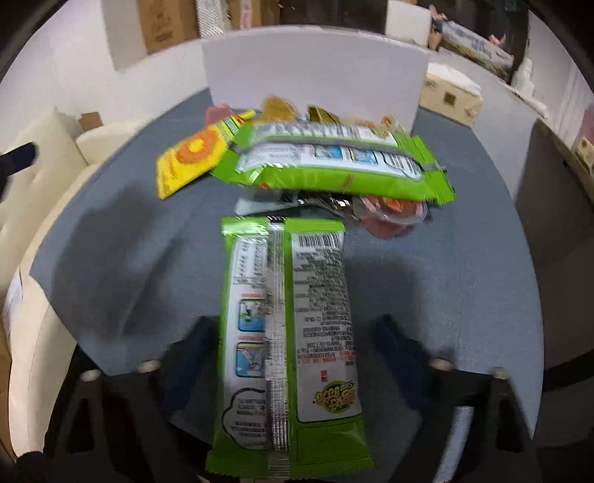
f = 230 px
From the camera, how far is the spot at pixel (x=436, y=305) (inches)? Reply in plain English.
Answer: The spot at pixel (x=436, y=305) is at a depth of 4.8 in.
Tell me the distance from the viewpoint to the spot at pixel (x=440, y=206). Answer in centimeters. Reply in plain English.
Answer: From the lens, the spot at pixel (x=440, y=206) is about 16.8 cm away.
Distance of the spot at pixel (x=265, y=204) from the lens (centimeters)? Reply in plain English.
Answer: The range from the camera to the spot at pixel (x=265, y=204) is 16.0 cm.
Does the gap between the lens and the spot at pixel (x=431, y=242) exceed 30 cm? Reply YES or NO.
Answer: NO
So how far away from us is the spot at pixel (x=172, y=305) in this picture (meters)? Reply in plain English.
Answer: The spot at pixel (x=172, y=305) lies at roughly 0.125 m from the camera.
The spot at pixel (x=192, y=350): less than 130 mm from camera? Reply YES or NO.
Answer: YES
